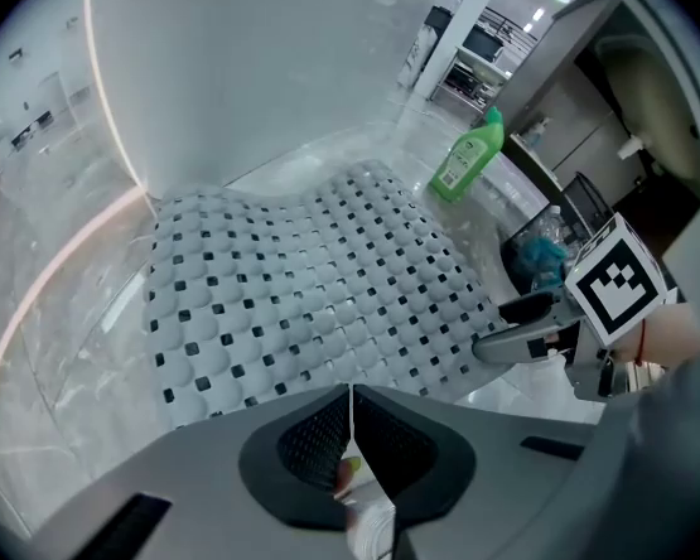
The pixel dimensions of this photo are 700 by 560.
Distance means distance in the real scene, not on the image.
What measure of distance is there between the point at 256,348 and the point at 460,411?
0.15 meters

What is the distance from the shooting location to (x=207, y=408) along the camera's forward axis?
0.334 ft

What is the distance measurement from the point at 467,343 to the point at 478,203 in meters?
0.52

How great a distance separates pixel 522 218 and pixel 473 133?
1.929 feet

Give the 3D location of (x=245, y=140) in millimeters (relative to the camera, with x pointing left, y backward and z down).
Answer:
(155, -231, -210)

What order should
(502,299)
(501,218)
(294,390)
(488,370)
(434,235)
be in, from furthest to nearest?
1. (501,218)
2. (502,299)
3. (434,235)
4. (488,370)
5. (294,390)

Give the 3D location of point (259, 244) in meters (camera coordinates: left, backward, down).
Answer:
(0.103, -0.204, -0.042)

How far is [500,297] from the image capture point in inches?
13.13

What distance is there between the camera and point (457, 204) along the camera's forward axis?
0.45 metres

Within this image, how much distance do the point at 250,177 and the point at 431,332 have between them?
35.5 cm

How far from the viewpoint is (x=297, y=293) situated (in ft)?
0.67

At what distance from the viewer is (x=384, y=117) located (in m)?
0.61

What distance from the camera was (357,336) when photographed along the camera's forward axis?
201 mm

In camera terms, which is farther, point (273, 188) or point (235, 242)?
point (273, 188)

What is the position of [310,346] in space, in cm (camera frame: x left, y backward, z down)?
(3.9, -17.9, 6.5)

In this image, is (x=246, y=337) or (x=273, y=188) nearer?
(x=246, y=337)

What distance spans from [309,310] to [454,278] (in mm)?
180

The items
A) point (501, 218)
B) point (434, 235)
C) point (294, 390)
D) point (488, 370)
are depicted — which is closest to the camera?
point (294, 390)

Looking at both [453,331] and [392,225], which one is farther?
[392,225]

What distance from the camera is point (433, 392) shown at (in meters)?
0.19

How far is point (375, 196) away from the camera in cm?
25.8

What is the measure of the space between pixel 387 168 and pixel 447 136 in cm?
89.6

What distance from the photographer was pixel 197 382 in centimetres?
10.8
